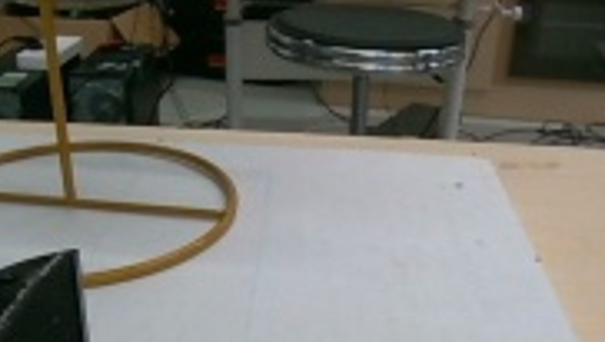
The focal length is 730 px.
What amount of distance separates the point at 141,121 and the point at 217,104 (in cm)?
66.5

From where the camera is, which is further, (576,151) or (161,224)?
(576,151)

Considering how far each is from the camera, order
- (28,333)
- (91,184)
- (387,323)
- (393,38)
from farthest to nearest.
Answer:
1. (393,38)
2. (91,184)
3. (387,323)
4. (28,333)

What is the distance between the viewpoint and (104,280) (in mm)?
286

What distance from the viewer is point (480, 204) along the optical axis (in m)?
0.377

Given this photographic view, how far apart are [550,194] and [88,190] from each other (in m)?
0.271

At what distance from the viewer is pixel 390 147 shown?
486mm

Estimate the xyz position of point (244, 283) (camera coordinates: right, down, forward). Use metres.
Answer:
(-0.024, 0.046, 0.291)

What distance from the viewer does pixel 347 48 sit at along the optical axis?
3.536 feet

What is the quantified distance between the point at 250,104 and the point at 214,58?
26.1 cm

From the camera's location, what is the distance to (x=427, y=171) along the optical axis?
0.418 meters

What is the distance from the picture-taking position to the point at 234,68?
71.50 inches

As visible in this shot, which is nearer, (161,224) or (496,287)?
(496,287)

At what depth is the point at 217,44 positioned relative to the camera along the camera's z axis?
274.5 centimetres

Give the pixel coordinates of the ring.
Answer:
[64, 217]

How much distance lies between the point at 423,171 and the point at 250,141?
0.116m

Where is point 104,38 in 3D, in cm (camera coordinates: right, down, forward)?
(-66.4, -43.8, 248.4)

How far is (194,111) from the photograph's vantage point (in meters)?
2.446
